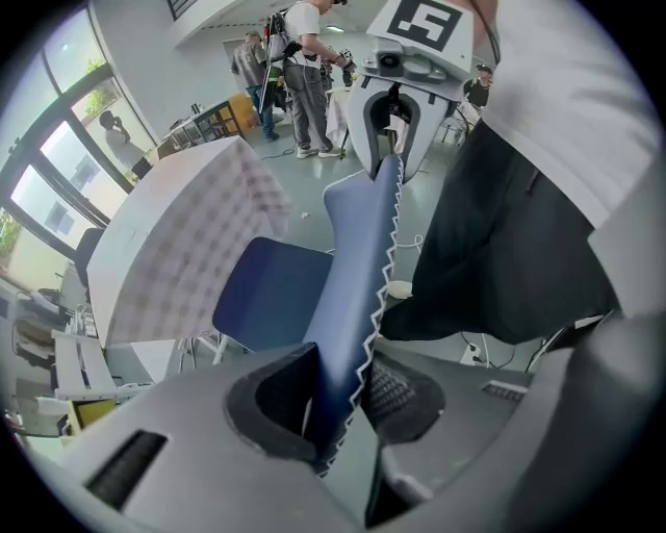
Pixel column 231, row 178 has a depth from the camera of four hundred twenty-three millimetres.
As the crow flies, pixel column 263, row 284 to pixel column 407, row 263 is eight hundred ninety millimetres.
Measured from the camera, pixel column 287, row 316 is four hundred eighty-six millimetres away.
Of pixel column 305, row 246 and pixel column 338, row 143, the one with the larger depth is pixel column 338, row 143.
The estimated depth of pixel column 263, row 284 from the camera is five hundred thirty-five millimetres.
